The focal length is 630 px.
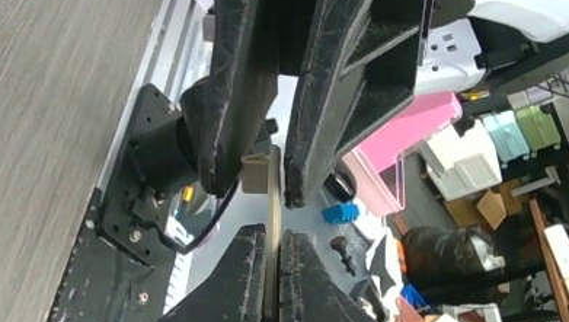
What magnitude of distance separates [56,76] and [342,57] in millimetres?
469

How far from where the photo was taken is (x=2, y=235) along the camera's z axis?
1.492 feet

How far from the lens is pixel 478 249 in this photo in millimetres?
3208

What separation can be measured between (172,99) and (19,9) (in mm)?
200

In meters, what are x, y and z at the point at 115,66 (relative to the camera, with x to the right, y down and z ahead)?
(-0.174, -0.098, 0.646)

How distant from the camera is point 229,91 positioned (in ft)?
0.502

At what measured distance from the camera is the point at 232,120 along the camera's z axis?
15.4 centimetres

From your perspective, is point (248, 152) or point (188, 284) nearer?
point (248, 152)

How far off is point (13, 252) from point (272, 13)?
0.354m

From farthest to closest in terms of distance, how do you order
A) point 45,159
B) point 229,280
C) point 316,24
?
point 45,159
point 316,24
point 229,280

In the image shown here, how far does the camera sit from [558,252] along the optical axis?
2758 mm

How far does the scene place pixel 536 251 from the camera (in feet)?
10.833

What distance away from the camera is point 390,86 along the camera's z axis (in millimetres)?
201

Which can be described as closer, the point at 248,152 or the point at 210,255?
the point at 248,152

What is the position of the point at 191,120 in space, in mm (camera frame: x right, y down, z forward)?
(-80, -35, 541)

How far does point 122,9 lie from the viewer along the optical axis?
696mm

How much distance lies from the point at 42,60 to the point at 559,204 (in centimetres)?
412.4

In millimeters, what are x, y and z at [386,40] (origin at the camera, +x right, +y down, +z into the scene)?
(30, -35, 183)

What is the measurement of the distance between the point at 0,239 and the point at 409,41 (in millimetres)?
368

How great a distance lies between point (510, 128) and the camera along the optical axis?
13.901 ft

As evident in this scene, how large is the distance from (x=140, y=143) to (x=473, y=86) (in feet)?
1.018

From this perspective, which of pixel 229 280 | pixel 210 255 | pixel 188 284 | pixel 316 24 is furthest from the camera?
pixel 210 255

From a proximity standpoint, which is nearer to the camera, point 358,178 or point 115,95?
point 115,95
